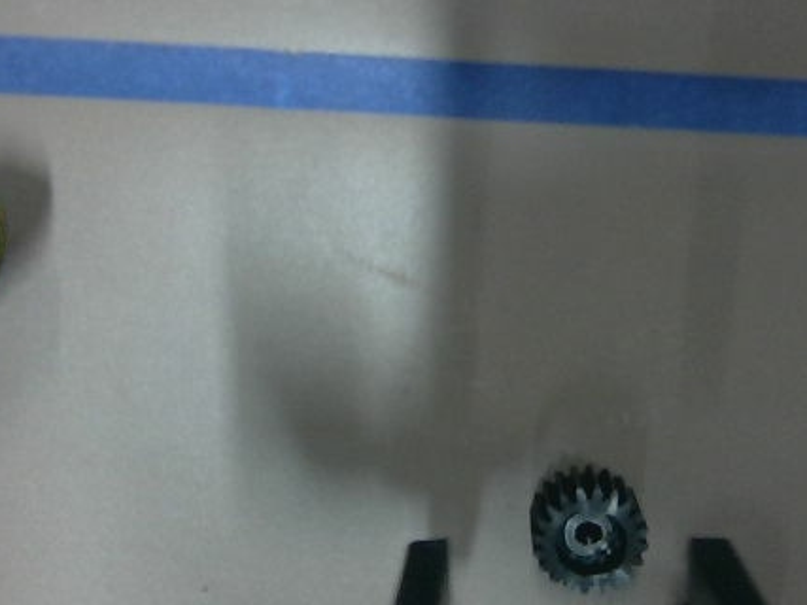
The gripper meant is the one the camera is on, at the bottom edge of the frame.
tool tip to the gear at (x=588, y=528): 0.5 inches
